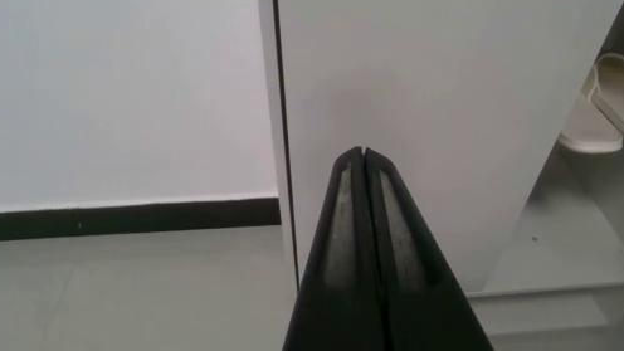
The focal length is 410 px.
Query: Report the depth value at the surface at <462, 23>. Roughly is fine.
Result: 27 centimetres
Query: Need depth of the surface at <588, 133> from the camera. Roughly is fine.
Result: 41 centimetres
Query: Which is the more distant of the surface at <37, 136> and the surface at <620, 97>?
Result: the surface at <37, 136>
